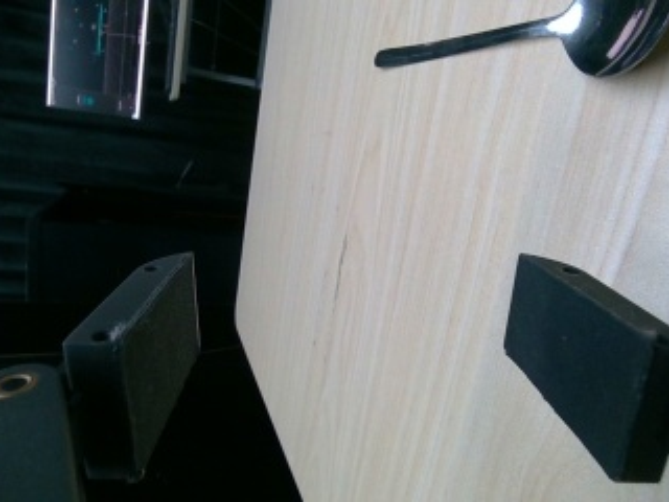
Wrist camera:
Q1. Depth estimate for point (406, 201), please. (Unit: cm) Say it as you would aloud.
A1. Twenty-three centimetres

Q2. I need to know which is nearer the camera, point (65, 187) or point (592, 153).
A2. Point (592, 153)

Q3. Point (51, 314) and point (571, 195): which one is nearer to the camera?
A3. Point (571, 195)

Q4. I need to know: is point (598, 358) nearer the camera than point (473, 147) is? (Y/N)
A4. Y

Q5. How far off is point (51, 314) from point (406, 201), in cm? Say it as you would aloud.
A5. One hundred forty-four centimetres

